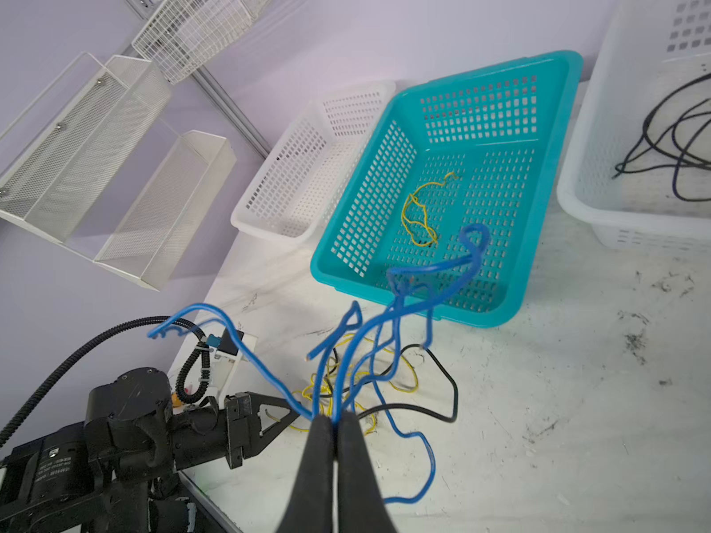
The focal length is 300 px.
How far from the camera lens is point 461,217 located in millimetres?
463

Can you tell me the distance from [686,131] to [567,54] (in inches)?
6.08

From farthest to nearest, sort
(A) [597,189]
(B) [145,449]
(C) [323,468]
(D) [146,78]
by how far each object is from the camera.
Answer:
(D) [146,78] > (A) [597,189] > (B) [145,449] > (C) [323,468]

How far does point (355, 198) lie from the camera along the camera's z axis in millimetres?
464

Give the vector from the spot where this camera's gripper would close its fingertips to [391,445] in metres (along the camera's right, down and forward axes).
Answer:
(0.050, 0.151, 0.271)

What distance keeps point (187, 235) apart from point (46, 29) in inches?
16.18

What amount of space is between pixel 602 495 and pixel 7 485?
524mm

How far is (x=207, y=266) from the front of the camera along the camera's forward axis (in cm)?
76.6

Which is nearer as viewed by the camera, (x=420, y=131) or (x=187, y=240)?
(x=420, y=131)

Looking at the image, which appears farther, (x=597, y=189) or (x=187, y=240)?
(x=187, y=240)

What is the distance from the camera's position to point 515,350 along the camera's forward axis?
353 millimetres

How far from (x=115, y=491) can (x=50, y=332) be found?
414mm

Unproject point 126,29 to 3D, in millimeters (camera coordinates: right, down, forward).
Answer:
(-483, -469, 581)

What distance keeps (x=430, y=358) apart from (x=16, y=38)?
82.0 centimetres

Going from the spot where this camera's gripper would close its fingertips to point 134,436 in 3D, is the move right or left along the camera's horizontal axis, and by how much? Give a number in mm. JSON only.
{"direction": "left", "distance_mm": 196}

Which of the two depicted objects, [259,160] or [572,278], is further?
[259,160]

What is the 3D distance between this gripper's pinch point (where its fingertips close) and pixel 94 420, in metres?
0.281

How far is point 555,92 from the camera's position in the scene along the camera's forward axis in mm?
402

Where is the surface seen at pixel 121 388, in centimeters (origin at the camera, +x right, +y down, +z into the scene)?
(-22.7, 11.0, 27.5)

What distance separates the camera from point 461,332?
38.9cm

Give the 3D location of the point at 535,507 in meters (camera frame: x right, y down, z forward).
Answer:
(0.160, 0.202, 0.288)

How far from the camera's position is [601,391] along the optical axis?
30.5cm

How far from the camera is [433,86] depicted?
477 millimetres

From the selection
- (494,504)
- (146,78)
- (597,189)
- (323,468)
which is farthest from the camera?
(146,78)

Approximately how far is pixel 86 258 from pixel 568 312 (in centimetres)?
77.0

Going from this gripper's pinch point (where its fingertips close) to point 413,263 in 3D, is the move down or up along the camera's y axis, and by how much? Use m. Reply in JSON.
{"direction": "up", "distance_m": 0.053}

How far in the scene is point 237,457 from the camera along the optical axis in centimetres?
32.6
